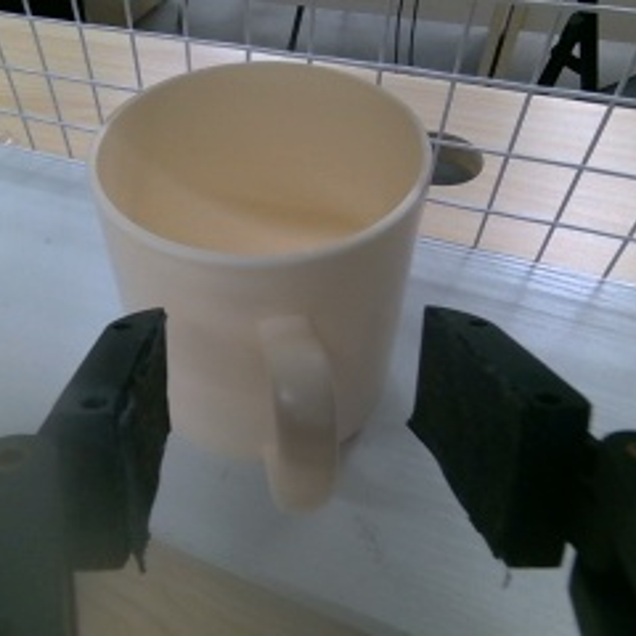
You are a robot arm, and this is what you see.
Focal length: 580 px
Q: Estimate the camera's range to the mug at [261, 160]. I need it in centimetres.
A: The camera sees the mug at [261, 160] at a depth of 18.3 centimetres.
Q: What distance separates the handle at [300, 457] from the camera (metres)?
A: The camera sees the handle at [300, 457] at a depth of 0.114 metres.
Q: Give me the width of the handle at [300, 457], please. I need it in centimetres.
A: To fit around the handle at [300, 457], the fingers should spread 1.1 centimetres.
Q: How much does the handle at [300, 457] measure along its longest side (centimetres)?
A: In the real world, the longest dimension of the handle at [300, 457] is about 4.2 centimetres.
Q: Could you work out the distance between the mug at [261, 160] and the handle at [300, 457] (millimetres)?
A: The handle at [300, 457] lies at a distance from the mug at [261, 160] of about 104 millimetres.
